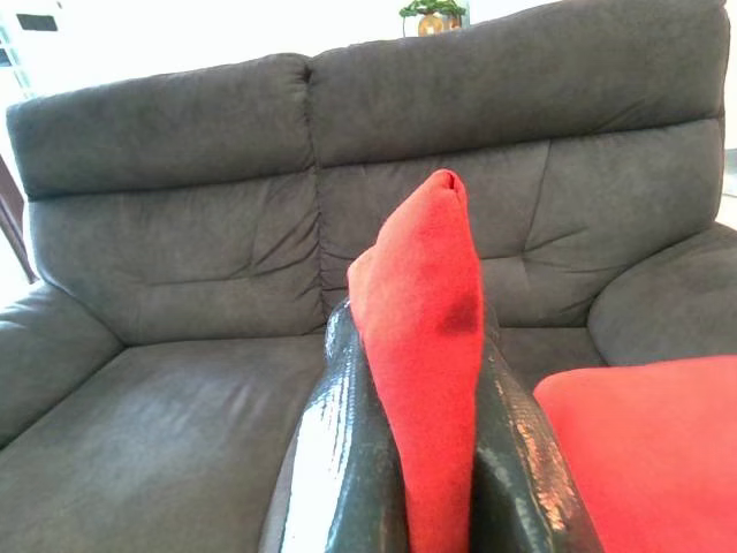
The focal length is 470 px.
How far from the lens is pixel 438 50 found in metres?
0.734

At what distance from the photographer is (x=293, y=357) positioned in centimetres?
81.0

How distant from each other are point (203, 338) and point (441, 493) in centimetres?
92.5

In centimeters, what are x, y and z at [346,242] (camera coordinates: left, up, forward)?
(4.7, 5.8, 84.6)

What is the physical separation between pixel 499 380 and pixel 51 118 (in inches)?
43.08

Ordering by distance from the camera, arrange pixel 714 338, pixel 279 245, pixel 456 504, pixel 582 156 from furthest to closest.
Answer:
pixel 279 245
pixel 582 156
pixel 714 338
pixel 456 504

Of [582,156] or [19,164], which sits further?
[19,164]

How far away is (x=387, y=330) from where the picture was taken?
2.40 inches

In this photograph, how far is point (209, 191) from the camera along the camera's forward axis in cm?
88.9

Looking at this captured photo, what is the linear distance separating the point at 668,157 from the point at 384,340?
830 mm

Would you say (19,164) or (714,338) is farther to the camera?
(19,164)

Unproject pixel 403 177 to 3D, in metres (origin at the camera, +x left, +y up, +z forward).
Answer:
(-0.055, 0.167, 0.806)

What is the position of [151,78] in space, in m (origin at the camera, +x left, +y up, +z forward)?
(0.411, 0.365, 0.864)

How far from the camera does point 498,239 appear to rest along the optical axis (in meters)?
0.776

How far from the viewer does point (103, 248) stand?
919 millimetres

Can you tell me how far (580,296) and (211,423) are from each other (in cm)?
60.6

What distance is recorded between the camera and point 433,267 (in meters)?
0.060

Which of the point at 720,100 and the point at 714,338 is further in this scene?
the point at 720,100

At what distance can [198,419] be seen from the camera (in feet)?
2.213

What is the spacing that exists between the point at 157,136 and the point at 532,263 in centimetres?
70.8

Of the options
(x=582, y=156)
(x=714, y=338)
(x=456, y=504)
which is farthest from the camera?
(x=582, y=156)

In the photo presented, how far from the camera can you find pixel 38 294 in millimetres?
950

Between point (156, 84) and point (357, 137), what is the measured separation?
392 millimetres
